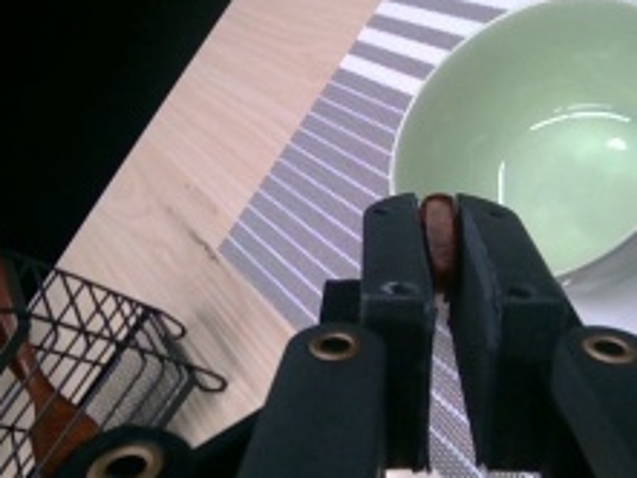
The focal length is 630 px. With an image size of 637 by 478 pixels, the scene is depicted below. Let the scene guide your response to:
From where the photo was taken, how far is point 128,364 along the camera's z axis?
46.1 cm

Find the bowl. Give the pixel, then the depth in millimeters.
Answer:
(554,125), 275 millimeters

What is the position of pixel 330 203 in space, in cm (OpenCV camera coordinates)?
(0.8, -2.2, 38.5)

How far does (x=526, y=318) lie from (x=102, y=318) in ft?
1.533

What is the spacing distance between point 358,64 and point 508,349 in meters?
0.368

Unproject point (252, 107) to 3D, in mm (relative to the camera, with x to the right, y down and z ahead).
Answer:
(-50, -102, 485)

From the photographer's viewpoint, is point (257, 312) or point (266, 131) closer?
point (257, 312)

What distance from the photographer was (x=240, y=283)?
0.414 m

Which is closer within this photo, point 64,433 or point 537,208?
point 537,208

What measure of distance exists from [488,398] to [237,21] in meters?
0.531

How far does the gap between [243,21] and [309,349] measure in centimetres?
52.4

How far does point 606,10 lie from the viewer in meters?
0.226

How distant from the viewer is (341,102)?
0.415m

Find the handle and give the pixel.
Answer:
(433, 231)

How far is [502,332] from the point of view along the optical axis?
0.073 m

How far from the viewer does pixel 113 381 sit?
1.527 ft

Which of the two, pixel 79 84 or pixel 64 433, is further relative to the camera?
pixel 79 84

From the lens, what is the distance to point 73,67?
1.019 meters

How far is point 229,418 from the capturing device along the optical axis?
374 millimetres
